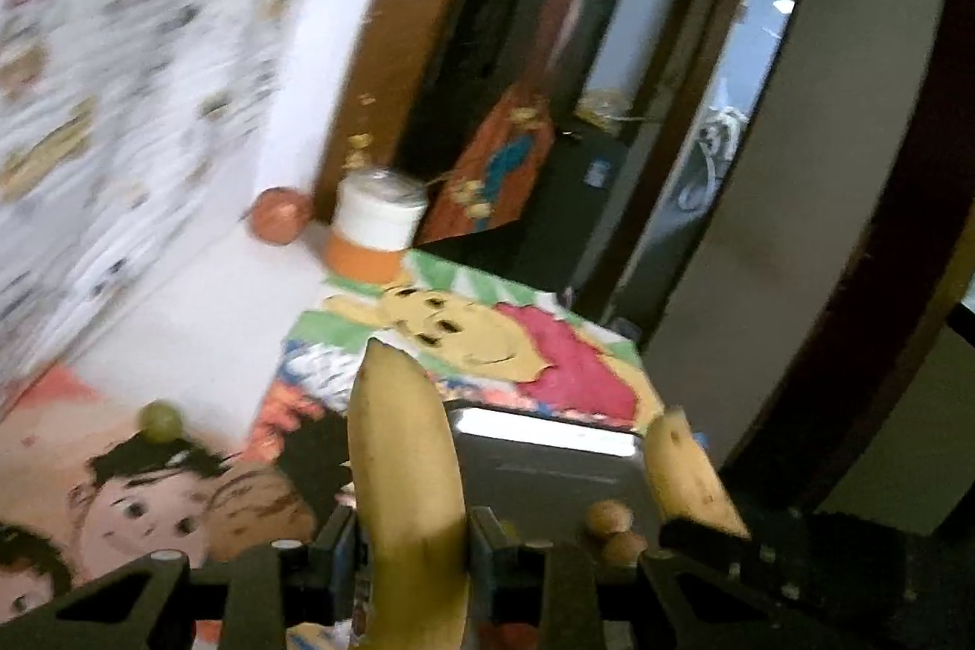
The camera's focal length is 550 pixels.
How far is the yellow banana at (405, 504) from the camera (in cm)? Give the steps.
True size ≈ 2.8 cm
Opposite edges: (357, 504), (464, 505)
Size in the image = √((464 - 357)² + (505 - 504)²) = 107 px
Distance from the camera = focal length · true size / size in the image = 550 · 2.8 / 107 = 14.4 cm
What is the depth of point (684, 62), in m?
1.92
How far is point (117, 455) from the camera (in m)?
0.28
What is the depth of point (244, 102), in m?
0.38
